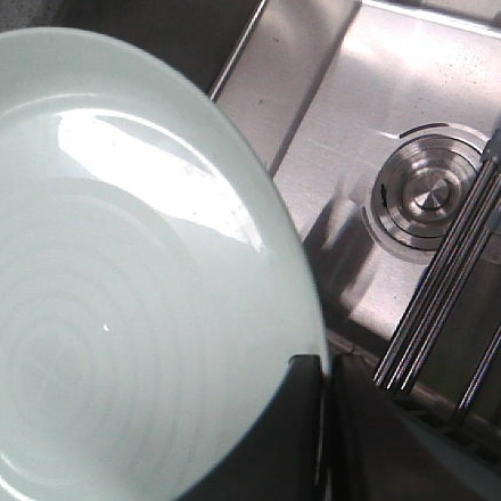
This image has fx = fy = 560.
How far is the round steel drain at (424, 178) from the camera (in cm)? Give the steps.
Real size ≈ 10.8 cm
Endpoints: (395, 239), (445, 137)
Size in the image = √((445 - 395)² + (239 - 137)²) = 114 px
Depth = focal length × real size / size in the image = 560 × 10.8 / 114 = 53.1 cm
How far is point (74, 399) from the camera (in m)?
0.17
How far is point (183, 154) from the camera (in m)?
0.16
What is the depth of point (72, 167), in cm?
16.8
